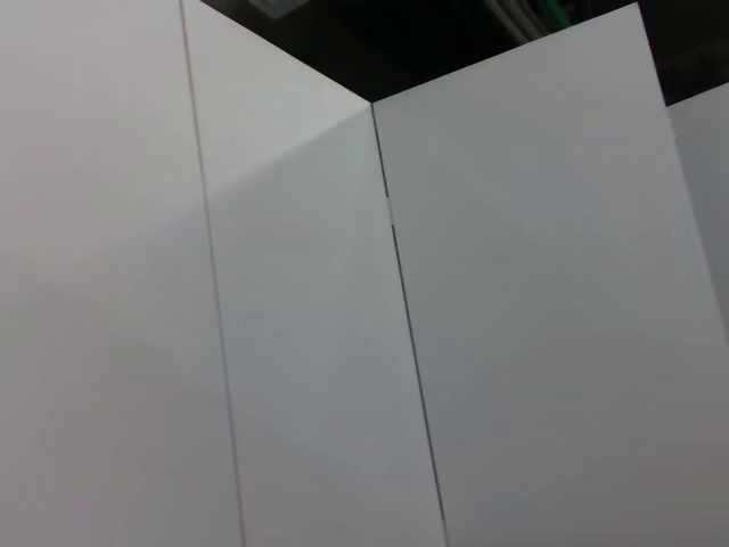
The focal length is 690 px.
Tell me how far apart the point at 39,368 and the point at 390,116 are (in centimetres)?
71.3

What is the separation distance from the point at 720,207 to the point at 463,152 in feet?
2.201

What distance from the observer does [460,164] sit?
1020 mm

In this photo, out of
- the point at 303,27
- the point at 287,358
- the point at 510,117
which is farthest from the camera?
the point at 303,27

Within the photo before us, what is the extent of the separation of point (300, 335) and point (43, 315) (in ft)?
1.041

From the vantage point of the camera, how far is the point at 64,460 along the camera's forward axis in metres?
0.506

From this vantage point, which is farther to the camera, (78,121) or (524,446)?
(524,446)

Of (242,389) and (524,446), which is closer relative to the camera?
(242,389)

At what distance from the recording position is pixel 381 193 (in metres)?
1.051

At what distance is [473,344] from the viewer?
3.180 ft

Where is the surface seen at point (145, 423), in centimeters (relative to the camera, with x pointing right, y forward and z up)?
(-17.4, 57.5, -12.1)

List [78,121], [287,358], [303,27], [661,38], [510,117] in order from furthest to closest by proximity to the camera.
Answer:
[661,38]
[303,27]
[510,117]
[287,358]
[78,121]

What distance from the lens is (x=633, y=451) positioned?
86.3 centimetres

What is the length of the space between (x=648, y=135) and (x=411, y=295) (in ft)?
1.258

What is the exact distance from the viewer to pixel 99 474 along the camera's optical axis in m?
0.526

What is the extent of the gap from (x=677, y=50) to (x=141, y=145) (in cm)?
439.7

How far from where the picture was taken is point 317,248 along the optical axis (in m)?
0.865

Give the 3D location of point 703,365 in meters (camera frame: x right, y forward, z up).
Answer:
(0.419, 0.849, -0.108)

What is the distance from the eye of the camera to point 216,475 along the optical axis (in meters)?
0.627

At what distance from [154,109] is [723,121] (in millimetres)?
1197

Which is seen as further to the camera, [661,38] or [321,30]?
[661,38]

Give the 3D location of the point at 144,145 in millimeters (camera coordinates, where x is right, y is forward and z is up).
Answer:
(-200, 656, 124)

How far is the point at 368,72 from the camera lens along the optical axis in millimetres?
3611
